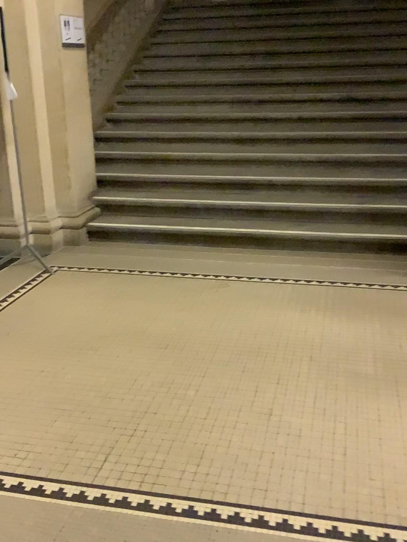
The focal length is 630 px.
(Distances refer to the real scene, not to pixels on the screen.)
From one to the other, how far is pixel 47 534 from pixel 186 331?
1.61 metres

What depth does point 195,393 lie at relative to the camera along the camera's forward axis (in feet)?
9.47

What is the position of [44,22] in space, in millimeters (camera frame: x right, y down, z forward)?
(-1243, -1942, 4813)

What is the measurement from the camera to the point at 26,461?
243cm

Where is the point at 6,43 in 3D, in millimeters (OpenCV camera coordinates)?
(-1482, -1710, 4631)

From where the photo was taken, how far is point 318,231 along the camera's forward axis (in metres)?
4.96

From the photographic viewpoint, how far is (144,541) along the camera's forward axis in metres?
2.03

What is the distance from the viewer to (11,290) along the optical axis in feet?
13.8

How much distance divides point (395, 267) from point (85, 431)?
269 centimetres

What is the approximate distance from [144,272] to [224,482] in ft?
7.81

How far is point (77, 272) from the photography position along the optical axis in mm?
4515

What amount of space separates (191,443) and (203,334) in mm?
1039

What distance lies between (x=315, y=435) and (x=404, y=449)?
0.34 meters

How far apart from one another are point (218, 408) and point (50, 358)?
994mm

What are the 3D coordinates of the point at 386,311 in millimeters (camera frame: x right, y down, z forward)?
(1083, 237, 3744)

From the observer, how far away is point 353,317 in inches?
145

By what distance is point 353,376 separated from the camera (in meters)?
3.01

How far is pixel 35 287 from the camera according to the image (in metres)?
4.25
